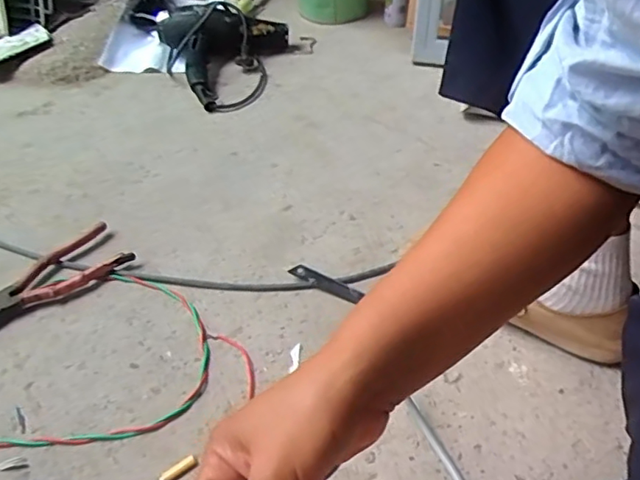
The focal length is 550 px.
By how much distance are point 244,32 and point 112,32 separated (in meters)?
0.252

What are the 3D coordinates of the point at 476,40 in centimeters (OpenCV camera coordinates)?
(11.8, -15.1, 41.3)

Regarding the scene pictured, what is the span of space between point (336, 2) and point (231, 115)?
36.9cm

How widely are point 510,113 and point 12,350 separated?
0.531 meters

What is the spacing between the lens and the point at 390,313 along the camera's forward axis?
286 mm

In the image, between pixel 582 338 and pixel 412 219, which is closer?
pixel 582 338

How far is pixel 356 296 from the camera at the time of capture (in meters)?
0.611

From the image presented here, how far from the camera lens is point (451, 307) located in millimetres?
289

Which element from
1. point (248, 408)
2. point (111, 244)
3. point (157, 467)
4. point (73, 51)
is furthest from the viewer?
point (73, 51)

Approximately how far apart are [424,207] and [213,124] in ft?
1.208

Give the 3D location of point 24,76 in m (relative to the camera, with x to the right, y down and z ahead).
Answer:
(-0.507, -0.280, 0.962)

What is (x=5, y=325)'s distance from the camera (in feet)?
1.951

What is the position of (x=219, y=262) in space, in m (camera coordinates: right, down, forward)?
(-0.118, 0.026, 0.650)

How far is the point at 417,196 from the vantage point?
2.378 ft

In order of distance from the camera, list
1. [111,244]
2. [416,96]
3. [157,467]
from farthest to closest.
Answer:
[416,96] → [111,244] → [157,467]

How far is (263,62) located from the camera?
978 mm

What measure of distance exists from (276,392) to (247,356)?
0.277 m

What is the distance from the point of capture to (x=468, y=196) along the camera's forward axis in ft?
1.025

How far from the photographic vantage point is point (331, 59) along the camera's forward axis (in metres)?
1.007

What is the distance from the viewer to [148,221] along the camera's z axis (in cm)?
70.9

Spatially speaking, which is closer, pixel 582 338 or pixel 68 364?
pixel 582 338

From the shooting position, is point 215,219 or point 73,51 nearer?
point 215,219

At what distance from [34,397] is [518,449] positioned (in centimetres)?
45.0
